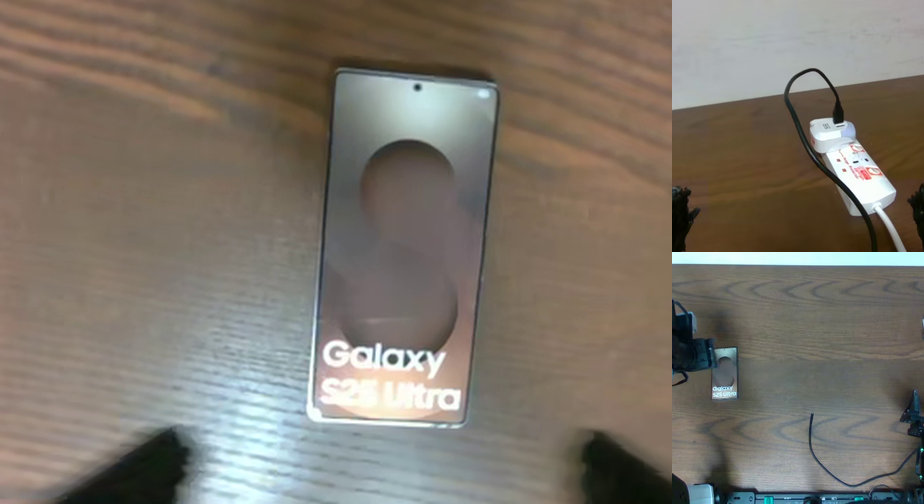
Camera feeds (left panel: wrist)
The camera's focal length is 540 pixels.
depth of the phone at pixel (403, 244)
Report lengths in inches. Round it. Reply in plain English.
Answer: Somewhere near 10in.
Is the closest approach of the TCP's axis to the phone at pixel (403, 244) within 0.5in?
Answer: Nope
